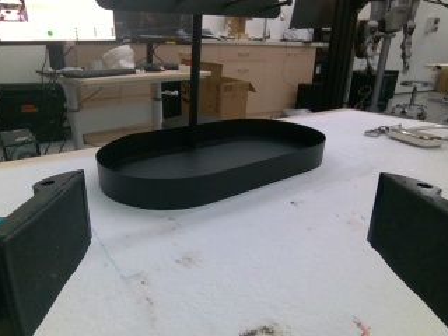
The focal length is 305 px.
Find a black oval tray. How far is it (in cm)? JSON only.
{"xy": [210, 177], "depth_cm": 27.2}
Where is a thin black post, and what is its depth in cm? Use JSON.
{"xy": [195, 72], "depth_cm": 38.3}
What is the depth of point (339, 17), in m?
1.37
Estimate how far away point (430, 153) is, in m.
0.43
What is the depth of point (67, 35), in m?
1.55
